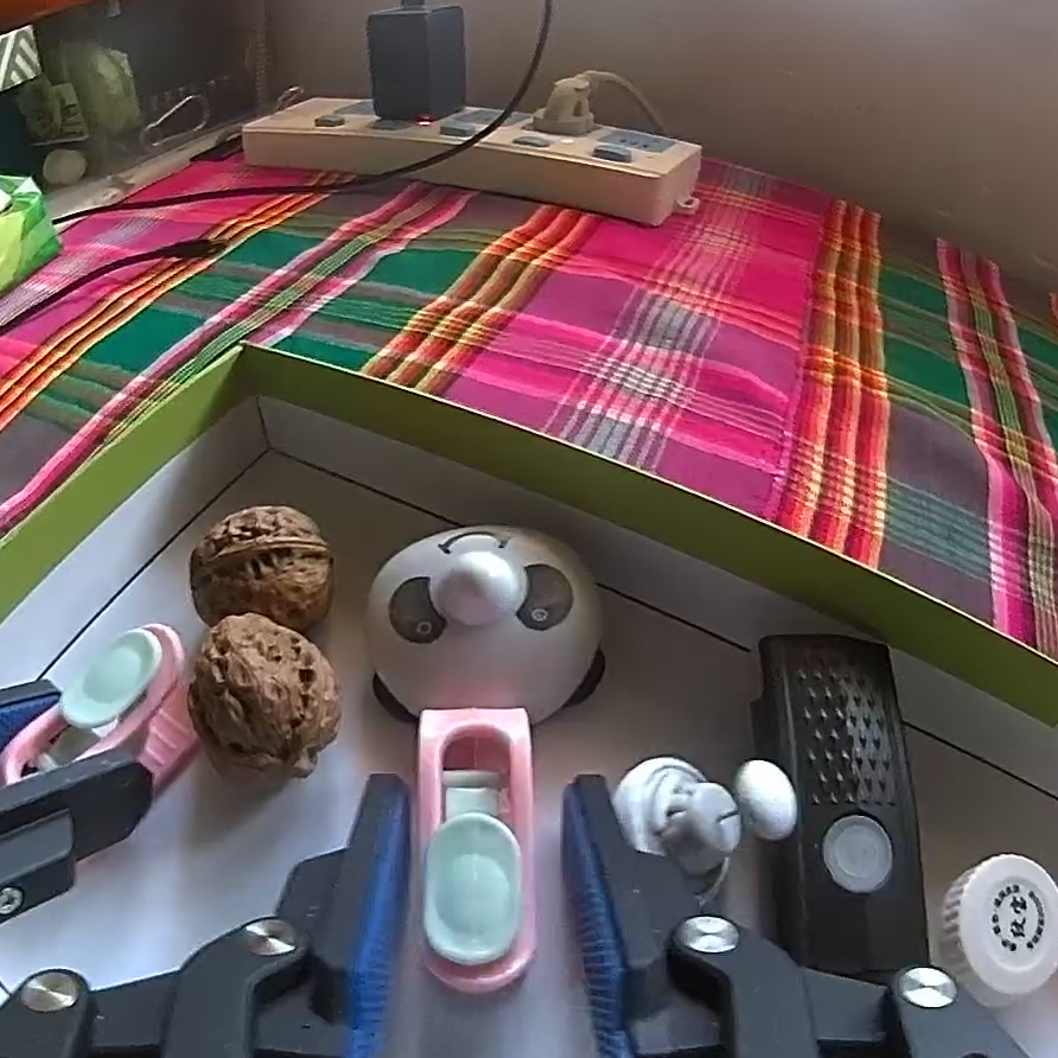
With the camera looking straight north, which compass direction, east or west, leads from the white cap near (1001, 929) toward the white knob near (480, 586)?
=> west
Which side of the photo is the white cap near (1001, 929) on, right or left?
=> right
